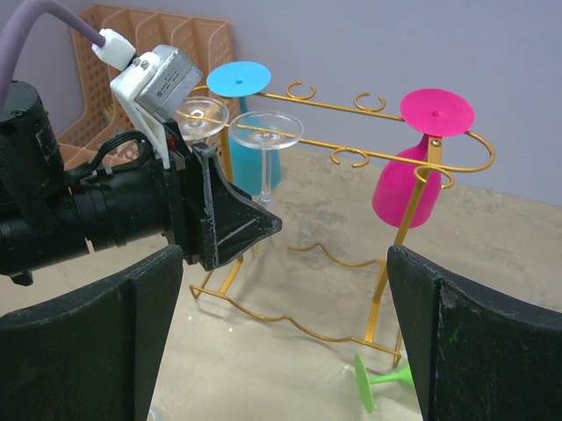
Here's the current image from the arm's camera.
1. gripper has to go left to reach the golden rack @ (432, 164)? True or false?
False
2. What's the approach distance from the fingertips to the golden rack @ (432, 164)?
That'd be 5.7 in.
